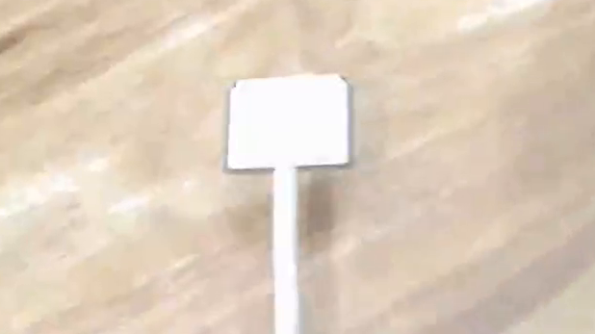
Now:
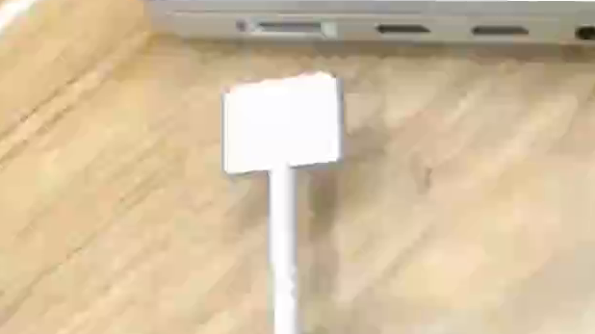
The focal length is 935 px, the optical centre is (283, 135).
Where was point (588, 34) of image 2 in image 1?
out of view
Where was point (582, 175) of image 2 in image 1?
out of view
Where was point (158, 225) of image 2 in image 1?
out of view
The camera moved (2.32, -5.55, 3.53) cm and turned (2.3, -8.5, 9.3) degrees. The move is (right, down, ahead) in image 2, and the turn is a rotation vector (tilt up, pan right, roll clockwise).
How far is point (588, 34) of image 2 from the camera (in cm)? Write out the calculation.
Match in image 1: out of view, so can't triangulate
Depth by eye ≈ 13.8 cm
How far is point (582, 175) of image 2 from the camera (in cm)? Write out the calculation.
Match in image 1: out of view, so can't triangulate
Depth by eye ≈ 13.7 cm
